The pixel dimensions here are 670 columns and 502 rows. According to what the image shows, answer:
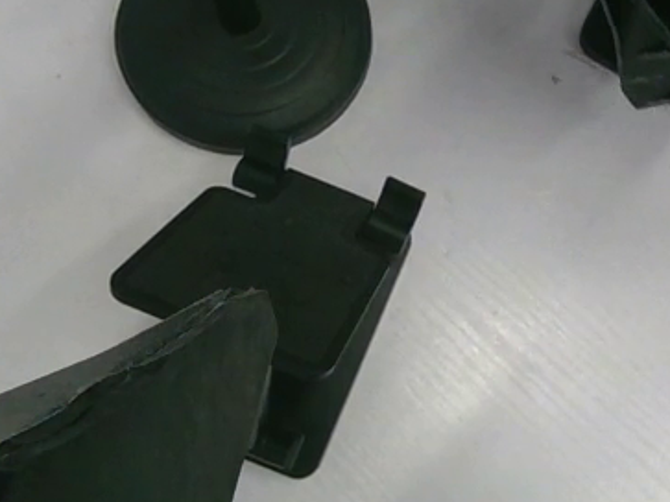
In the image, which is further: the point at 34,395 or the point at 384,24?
the point at 384,24

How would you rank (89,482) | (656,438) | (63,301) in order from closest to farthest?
(89,482) → (656,438) → (63,301)

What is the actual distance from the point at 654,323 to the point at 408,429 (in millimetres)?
118

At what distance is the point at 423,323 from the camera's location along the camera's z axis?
1.149 feet

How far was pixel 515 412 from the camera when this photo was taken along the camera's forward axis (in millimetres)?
340

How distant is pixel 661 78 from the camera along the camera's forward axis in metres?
0.263

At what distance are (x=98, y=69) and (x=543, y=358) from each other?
0.777 feet

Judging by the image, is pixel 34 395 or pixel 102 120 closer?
pixel 34 395

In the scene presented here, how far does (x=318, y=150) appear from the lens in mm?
370

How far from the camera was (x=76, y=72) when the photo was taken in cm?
38.4

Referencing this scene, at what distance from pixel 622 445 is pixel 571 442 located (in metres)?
0.023

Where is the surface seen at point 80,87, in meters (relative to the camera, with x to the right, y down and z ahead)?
(-0.110, -0.073, 0.383)

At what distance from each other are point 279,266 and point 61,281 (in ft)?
0.463

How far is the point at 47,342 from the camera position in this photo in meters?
0.361

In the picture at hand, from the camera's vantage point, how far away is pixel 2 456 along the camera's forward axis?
82 millimetres

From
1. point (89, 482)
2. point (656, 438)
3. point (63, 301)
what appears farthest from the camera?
point (63, 301)

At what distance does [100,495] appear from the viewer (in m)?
0.099

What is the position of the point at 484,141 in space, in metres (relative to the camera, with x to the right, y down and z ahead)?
(0.070, -0.051, 0.365)

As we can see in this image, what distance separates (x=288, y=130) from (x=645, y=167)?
0.164 m

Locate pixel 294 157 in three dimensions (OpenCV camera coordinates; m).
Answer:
(-0.016, -0.042, 0.370)

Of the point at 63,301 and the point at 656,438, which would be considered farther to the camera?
the point at 63,301

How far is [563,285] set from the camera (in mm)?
349
